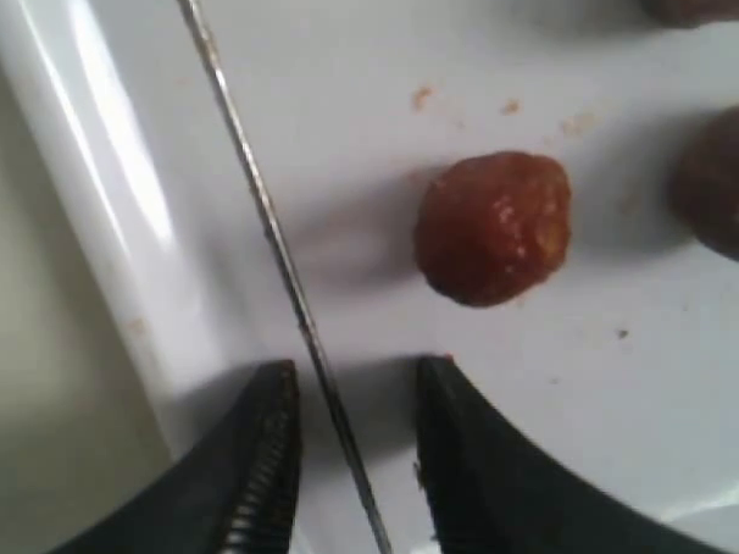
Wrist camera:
To end up at the white tray near 328,61, should the dark reddish-brown wrinkled date near 493,226 be nudged left or right?
Answer:
left
Up or down: which image direction moves the gripper toward the dark reddish-brown wrinkled date near 493,226?
Answer:
up
Relative to the photo, should the white tray near 328,61 be pushed down or up so it arrives at the dark reddish-brown wrinkled date near 493,226?
Answer:
down
